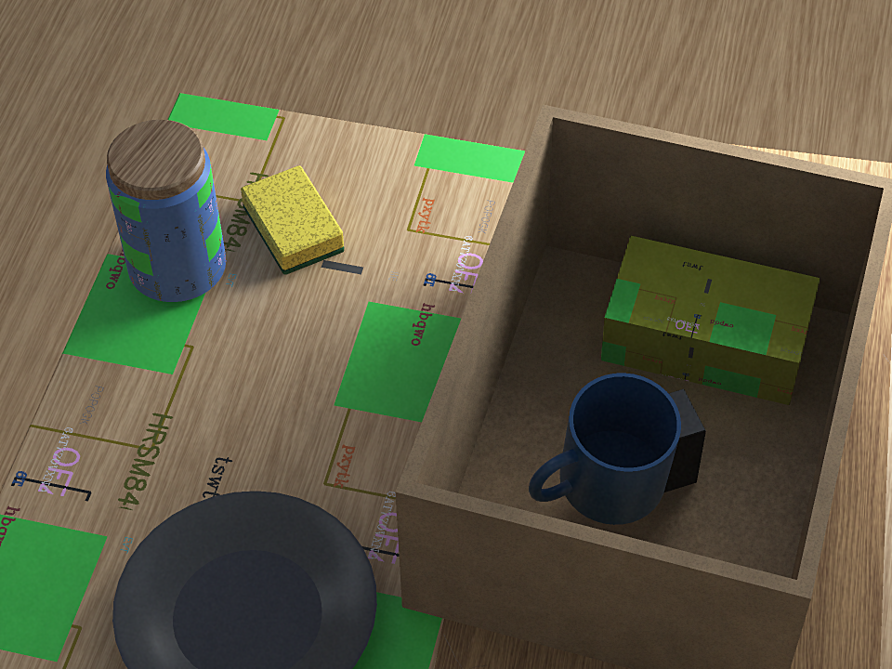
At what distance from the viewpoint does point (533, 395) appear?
62.31 inches

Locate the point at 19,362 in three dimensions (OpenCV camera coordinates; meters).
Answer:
(-0.632, 0.042, 2.754)

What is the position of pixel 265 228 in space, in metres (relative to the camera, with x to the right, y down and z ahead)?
(-0.162, -0.096, 1.669)

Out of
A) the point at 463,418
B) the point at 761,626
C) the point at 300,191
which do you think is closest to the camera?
the point at 761,626

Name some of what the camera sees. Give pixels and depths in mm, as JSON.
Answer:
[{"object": "plate", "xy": [246, 589], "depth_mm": 1472}, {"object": "sponge", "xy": [293, 219], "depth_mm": 1673}]

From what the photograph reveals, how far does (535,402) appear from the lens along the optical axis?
5.177 feet

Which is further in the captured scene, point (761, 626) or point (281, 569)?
point (281, 569)

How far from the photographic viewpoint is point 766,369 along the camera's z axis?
1543 mm

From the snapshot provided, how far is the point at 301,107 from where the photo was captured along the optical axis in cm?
306.4

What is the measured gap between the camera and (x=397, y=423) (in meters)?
1.572

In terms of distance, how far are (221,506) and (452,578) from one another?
8.44 inches

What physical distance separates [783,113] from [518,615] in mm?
1796

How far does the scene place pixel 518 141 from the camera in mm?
3012

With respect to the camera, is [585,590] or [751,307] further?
[751,307]

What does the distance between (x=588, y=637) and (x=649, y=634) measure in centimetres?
5.5

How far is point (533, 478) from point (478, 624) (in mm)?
149

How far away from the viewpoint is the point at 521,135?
3.021 metres

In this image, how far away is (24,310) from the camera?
281.3 cm
